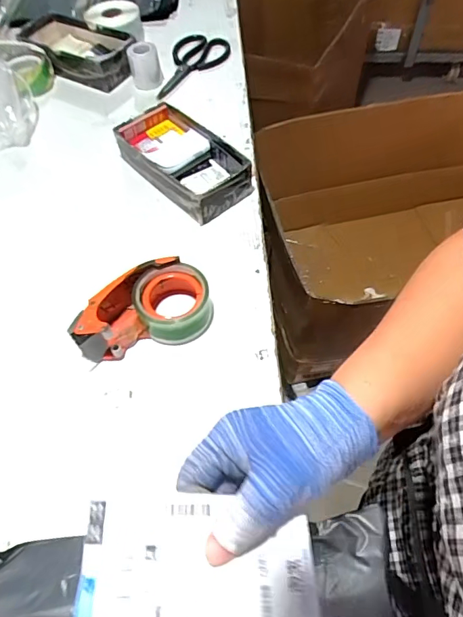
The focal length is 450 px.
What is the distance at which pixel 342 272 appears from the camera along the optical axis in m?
1.50

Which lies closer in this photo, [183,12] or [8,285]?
[8,285]

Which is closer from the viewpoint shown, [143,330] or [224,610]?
[224,610]

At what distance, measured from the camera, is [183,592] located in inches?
9.54

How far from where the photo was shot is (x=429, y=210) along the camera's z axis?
1.42 m

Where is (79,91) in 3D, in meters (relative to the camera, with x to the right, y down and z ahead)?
(-0.280, -0.400, 0.823)

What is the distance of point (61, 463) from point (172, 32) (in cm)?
85.9

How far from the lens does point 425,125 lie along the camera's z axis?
1.20 m

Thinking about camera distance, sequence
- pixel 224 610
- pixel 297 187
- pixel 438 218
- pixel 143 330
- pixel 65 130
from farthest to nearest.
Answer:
pixel 438 218, pixel 297 187, pixel 65 130, pixel 143 330, pixel 224 610

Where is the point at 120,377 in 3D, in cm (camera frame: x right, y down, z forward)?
(-12.8, 8.0, 51.8)

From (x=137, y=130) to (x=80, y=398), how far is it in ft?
1.38

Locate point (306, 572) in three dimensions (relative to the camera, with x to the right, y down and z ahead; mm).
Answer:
(43, 151, 255)

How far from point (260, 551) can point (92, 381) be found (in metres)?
0.32

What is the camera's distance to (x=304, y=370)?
1086mm

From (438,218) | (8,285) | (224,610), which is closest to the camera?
(224,610)

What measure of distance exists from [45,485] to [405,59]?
2.29 meters

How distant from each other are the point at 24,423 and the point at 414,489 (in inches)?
16.22

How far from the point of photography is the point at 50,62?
831 millimetres

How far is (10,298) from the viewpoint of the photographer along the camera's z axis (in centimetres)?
62.0

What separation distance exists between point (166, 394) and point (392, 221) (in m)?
1.15

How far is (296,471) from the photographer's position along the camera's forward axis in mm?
253

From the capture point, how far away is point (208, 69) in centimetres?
81.9
